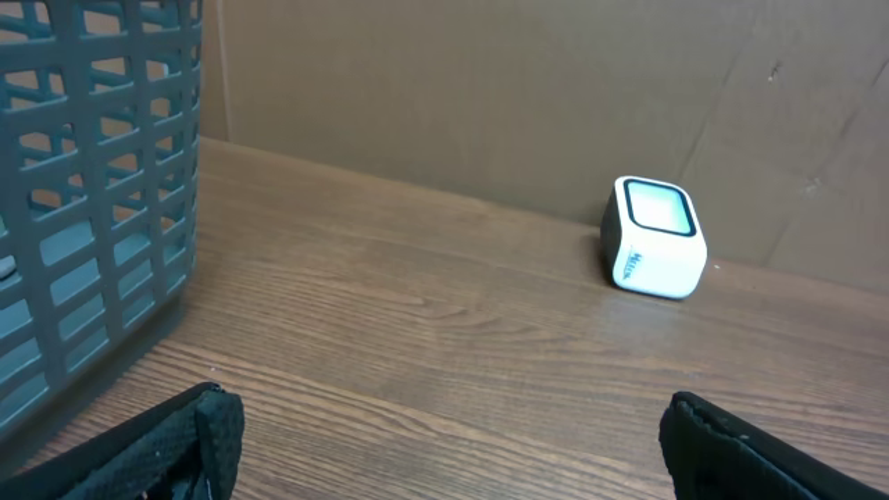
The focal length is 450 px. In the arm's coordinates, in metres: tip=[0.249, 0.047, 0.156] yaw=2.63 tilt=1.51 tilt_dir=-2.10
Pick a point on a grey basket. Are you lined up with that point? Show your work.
Grey basket: pixel (100, 57)
Spot straight below the gripper: below the picture
Gap right in the picture ≈ -0.152 m
Gap up in the picture ≈ 0.137 m
Picture right, in the arm's axes = (cos(yaw), sin(yaw)) = (cos(2.63), sin(2.63)) = (-0.872, 0.490)
Picture up, in the arm's axes = (-sin(yaw), cos(yaw)) = (-0.490, -0.872)
Move = gap right × picture right + gap up × picture up = -0.152 × (-0.872, 0.490) + 0.137 × (-0.490, -0.872) = (0.065, -0.194) m
New position = tip + move = (0.249, 0.047) + (0.065, -0.194) = (0.314, -0.147) m
Distance to move = √(0.065² + (-0.194)²) = 0.205 m
Lined up (within 0.02 m)? 0.205 ≥ 0.02, so no
